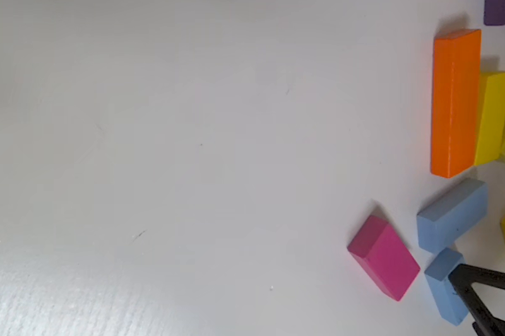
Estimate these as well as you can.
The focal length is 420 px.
Side to side, the width of the pink block @ 378,248 is about 3.2 cm.
A ruler laid along the orange block @ 457,48 would read about 9.0 cm.
Straight-line distance, the pink block @ 378,248 to the orange block @ 457,48: 12.8 cm.
In reality, the orange block @ 457,48 is 3.0 cm wide.
